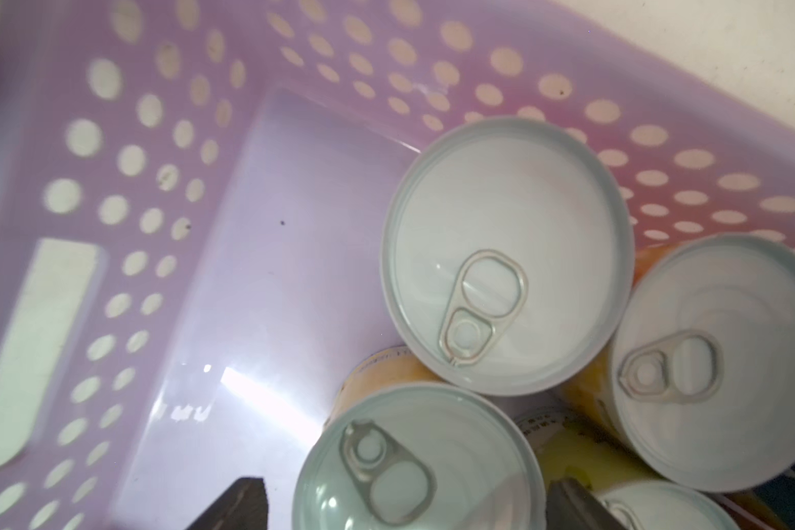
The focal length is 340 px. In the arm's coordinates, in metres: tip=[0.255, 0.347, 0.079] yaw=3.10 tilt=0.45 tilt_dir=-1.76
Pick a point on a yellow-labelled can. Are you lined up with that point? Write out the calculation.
Yellow-labelled can: pixel (417, 496)
Where the gripper would land: (413, 487)
Gap right in the image ≈ 0.001 m
Gap up in the image ≈ -0.002 m
Image right, in the arm's axes = (cos(yaw), sin(yaw)) = (cos(3.10), sin(3.10)) = (-0.999, 0.042)
Image up, in the arm's axes = (-sin(yaw), cos(yaw)) = (-0.042, -0.999)
Move = gap right × image right + gap up × image up = 0.001 × (-0.999, 0.042) + (-0.002) × (-0.042, -0.999) = (-0.001, 0.002) m
Target = tip + move = (0.255, 0.347) + (-0.001, 0.002) = (0.254, 0.349) m
Distance to move = √((-0.001)² + 0.002²) = 0.002 m
Lined up (within 0.02 m)? 0.002 < 0.02, so yes
